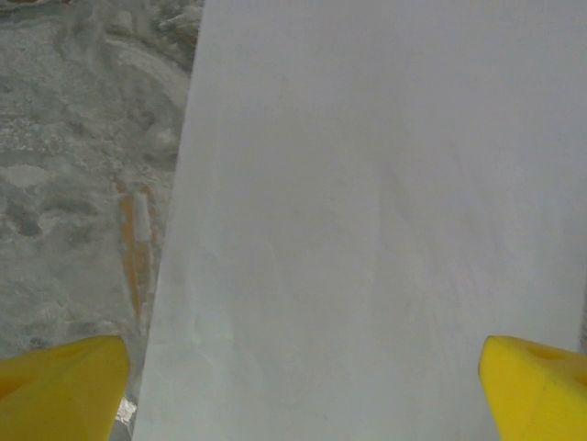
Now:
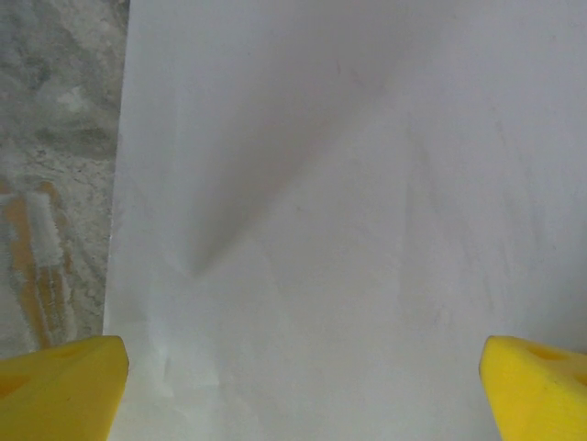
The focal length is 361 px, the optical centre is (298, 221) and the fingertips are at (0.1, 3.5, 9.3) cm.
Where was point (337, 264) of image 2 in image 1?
[325, 255]
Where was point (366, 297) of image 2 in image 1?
[348, 283]
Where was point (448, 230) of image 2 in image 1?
[415, 234]
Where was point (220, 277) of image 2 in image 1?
[239, 258]
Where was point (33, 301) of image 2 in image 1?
[130, 263]
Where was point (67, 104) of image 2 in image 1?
[162, 138]
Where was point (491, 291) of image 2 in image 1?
[456, 288]
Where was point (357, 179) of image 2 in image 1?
[341, 193]
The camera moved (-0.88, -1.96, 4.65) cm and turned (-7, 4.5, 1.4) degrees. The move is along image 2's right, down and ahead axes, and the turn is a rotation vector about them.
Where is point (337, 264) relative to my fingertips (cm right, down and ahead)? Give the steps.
Match in image 1: (325, 255)
Lens distortion: small
Corrected for the turn = (325, 255) rotated by (7, -4.5, -1.4) degrees = (297, 210)
Disparity in y = 210 - 264 = -54 px
Pixels from centre = 210 - 221 = -11 px
Depth = (focal length * move down - pixels from centre * move ahead) / disparity = (361 * (-1.96) - (-11) * 4.65) / (-54) = (-707.56 - (-51.15)) / (-54) = -656.41 / (-54) = 12.2 cm
Right of the camera = (x - centre x) * depth / focal length = (337 - 298) * 12.2 / 361 = 1.3 cm
Down from the camera = (y - centre y) * depth / focal length = (264 - 221) * 12.2 / 361 = 1.5 cm
Offset = (right, down, depth) - fingertips = (1.3, 1.5, 12.2) - (0.1, 3.5, 9.3) = (1.2, -2.0, 2.9) cm
If I closed now, would that point be between the fingertips? no
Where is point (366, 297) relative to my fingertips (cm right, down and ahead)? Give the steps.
Match in image 1: (348, 283)
Lens distortion: small
Corrected for the turn = (348, 283) rotated by (7, -4.5, -1.4) degrees = (320, 237)
Disparity in y = 237 - 297 = -60 px
Pixels from centre = 237 - 221 = 16 px
Depth = (focal length * move down - pixels from centre * move ahead) / disparity = (361 * (-1.96) - 16 * 4.65) / (-60) = (-707.56 - 74.4) / (-60) = -781.96 / (-60) = 13.0 cm
Right of the camera = (x - centre x) * depth / focal length = (366 - 298) * 13.0 / 361 = 2.4 cm
Down from the camera = (y - centre y) * depth / focal length = (297 - 221) * 13.0 / 361 = 2.7 cm
Offset = (right, down, depth) - fingertips = (2.4, 2.7, 13.0) - (0.1, 3.5, 9.3) = (2.3, -0.8, 3.7) cm
If I closed now, would that point be between the fingertips? no
